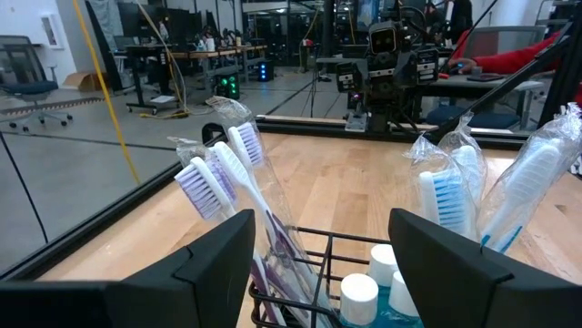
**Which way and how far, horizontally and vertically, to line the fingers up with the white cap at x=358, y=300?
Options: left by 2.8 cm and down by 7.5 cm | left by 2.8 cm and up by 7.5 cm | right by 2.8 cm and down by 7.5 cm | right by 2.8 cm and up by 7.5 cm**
right by 2.8 cm and down by 7.5 cm

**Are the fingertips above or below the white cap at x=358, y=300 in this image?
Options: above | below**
above

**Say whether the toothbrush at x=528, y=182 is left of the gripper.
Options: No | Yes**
No

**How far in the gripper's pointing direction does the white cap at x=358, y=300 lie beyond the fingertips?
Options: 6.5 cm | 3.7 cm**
3.7 cm

